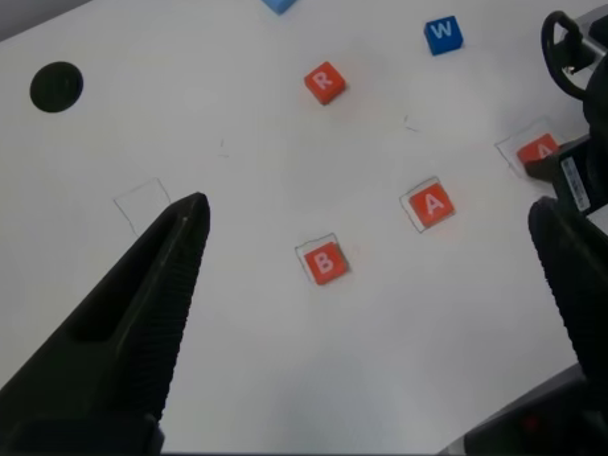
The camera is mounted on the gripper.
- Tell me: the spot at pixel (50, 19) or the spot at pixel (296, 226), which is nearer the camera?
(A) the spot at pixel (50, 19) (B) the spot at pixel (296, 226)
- B
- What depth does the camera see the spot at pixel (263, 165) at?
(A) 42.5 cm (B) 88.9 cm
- A
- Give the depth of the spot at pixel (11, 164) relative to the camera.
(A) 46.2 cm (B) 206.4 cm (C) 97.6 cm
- A
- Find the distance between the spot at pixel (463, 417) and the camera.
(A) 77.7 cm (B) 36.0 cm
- B
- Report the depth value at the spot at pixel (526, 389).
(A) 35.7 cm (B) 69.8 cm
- A
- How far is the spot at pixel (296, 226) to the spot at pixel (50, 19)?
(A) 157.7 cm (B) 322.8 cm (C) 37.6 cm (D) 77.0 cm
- C
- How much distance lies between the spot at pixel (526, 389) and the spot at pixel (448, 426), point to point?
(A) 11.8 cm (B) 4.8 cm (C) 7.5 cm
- C
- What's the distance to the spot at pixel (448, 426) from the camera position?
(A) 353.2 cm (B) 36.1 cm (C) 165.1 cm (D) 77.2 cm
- B
